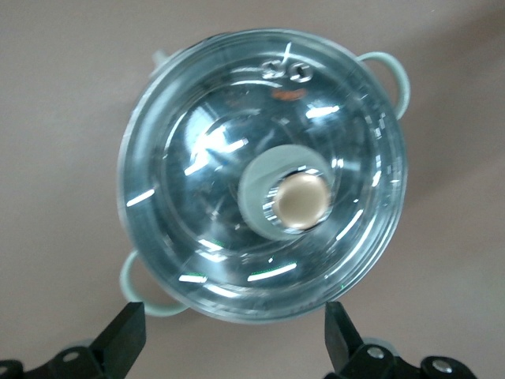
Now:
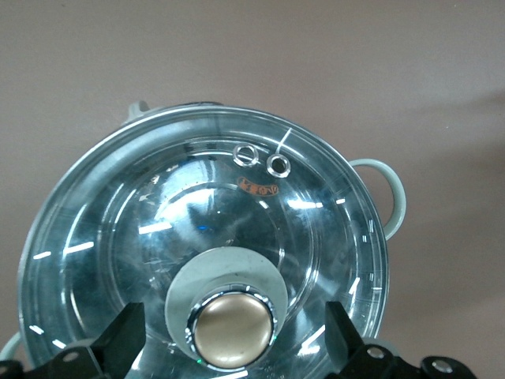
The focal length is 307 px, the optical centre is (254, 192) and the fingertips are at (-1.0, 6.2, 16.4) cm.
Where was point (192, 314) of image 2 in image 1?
[267, 201]
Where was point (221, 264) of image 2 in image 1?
[276, 160]
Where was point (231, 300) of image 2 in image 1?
[294, 180]
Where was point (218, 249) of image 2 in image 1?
[270, 149]
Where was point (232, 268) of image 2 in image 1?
[286, 161]
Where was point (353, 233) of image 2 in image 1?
[370, 118]
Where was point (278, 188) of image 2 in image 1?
[305, 90]
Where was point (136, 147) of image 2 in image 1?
[175, 88]
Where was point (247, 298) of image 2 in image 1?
[304, 175]
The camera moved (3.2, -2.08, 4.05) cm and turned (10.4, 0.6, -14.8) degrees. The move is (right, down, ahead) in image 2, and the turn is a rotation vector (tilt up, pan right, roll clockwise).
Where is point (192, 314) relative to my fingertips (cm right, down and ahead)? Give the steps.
Match in image 1: (267, 201)
Lens distortion: small
With the camera's turn undone = (267, 201) rotated by (-10.4, -0.6, 14.8) degrees = (254, 260)
Disparity in x = 254 − 192 = 62 px
Pixels from centre = 254 − 254 = 0 px
Depth = (focal length × move right − pixels from centre × move ahead) ÷ disparity = (307 × 3.2 − 0 × 4.05) ÷ 62 = (982.4 − 0) ÷ 62 = 982.4 ÷ 62 = 15.8 cm
Right of the camera = (x − centre x) × depth ÷ focal length = (192 − 254) × 15.8 ÷ 307 = -3.2 cm
Down from the camera = (y − centre y) × depth ÷ focal length = (314 − 192) × 15.8 ÷ 307 = 6.3 cm
From the fingertips = (right, down, depth) − fingertips = (-3.2, 6.3, 15.8) − (-1.0, 6.2, 16.4) = (-2.2, 0.1, -0.6) cm
Between the fingers? maybe
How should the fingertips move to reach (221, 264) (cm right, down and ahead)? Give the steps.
Match in image 1: (276, 160)
Lens distortion: small
With the camera's turn undone = (276, 160) rotated by (-10.4, -0.6, 14.8) degrees = (273, 222)
Disparity in x = 273 − 221 = 52 px
Pixels from centre = 273 − 254 = 19 px
Depth = (focal length × move right − pixels from centre × move ahead) ÷ disparity = (307 × 3.2 − 19 × 4.05) ÷ 52 = (982.4 − 76.95) ÷ 52 = 905.45 ÷ 52 = 17.4 cm
Right of the camera = (x − centre x) × depth ÷ focal length = (221 − 254) × 17.4 ÷ 307 = -1.9 cm
Down from the camera = (y − centre y) × depth ÷ focal length = (264 − 192) × 17.4 ÷ 307 = 4.1 cm
From the fingertips = (right, down, depth) − fingertips = (-1.9, 4.1, 17.4) − (-1.0, 6.2, 16.4) = (-0.9, -2.1, 1.0) cm
Between the fingers? no
